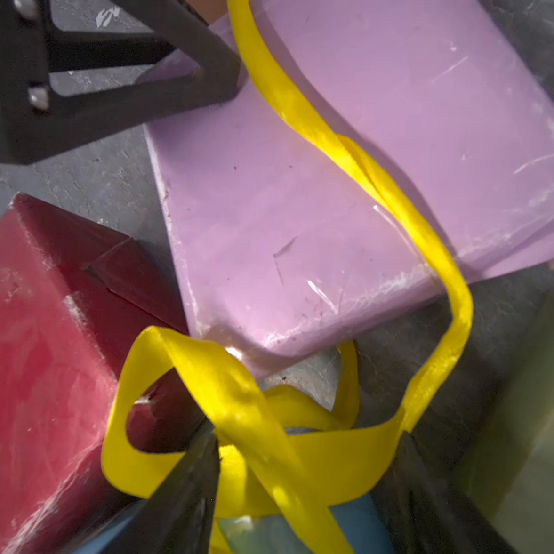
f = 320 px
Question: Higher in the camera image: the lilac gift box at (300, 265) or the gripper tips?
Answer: In the camera image, the lilac gift box at (300, 265) appears higher than the gripper tips.

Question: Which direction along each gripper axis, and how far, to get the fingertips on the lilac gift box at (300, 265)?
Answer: You'd move 2 millimetres to the left, 44 millimetres up and 30 millimetres forward.

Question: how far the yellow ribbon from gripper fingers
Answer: approx 10 millimetres

